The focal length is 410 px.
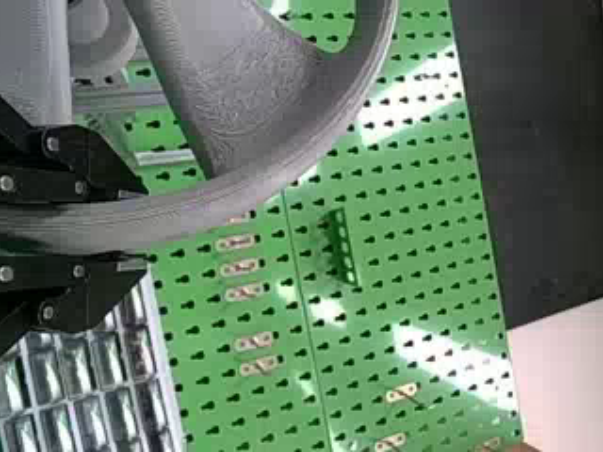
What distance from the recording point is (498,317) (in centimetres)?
98.6

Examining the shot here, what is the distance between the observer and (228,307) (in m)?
0.80

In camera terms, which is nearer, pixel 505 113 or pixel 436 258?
pixel 436 258

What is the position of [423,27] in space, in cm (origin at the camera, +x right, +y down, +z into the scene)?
(28.8, -47.1, 95.6)

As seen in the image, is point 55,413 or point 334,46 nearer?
point 55,413

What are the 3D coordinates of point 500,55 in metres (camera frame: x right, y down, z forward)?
(0.548, -0.470, 1.104)

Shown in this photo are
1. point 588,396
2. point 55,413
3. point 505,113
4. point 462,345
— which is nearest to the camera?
point 55,413

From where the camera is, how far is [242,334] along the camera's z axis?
805 millimetres

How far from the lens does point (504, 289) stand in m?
1.09

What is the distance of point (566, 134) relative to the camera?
1173 mm

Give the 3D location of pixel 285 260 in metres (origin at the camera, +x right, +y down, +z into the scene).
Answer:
(-0.033, 0.072, 0.843)

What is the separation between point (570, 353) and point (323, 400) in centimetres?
84.2

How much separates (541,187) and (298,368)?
0.86 meters

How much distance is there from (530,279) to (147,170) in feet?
3.37

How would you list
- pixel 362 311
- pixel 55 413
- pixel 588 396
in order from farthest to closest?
pixel 588 396
pixel 362 311
pixel 55 413

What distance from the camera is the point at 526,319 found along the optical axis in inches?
43.97

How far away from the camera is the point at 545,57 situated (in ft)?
3.79

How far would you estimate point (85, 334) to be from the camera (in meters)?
0.59

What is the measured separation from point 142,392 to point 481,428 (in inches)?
31.38

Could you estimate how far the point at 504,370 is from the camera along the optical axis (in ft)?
3.25

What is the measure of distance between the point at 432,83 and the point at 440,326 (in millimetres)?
574

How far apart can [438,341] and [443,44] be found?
2.332 feet

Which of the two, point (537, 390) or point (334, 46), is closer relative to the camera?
point (334, 46)
